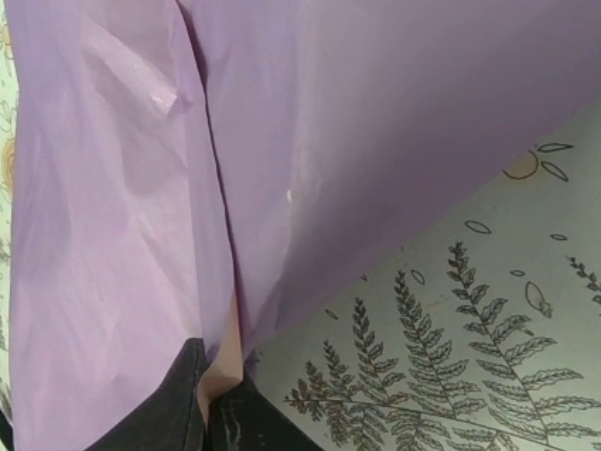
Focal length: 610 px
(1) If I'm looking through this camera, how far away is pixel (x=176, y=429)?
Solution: Approximately 0.08 meters
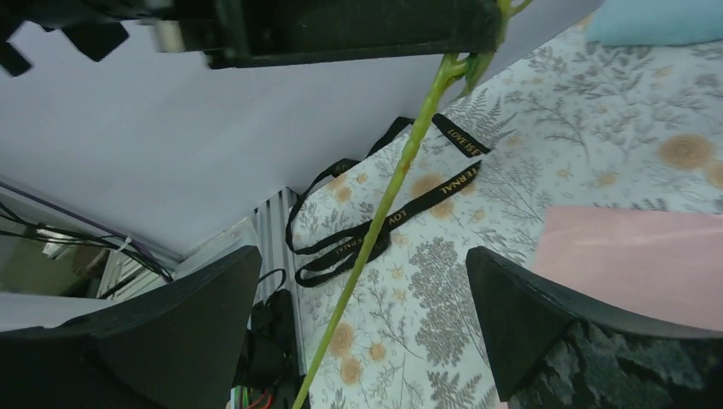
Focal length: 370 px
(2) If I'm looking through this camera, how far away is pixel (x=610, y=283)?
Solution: Approximately 0.32 meters
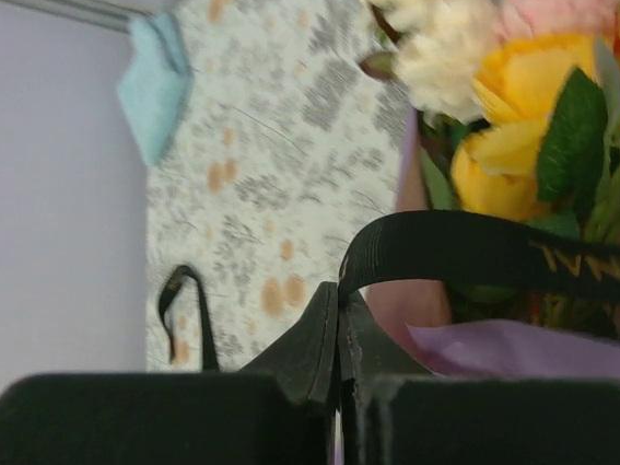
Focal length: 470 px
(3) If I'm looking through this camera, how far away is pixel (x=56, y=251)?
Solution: Approximately 0.74 meters
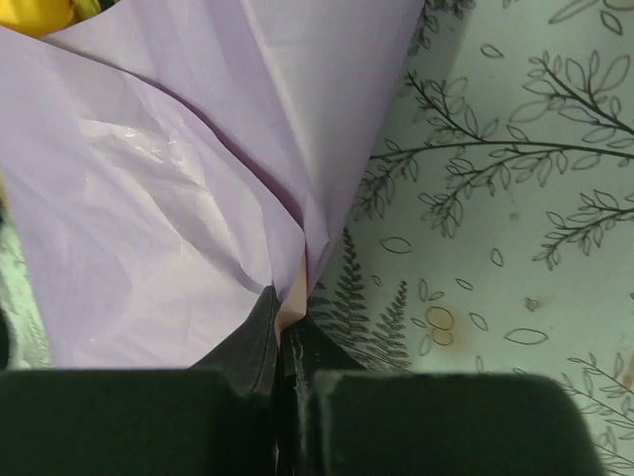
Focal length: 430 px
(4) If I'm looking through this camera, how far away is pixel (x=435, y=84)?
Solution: Approximately 0.12 meters
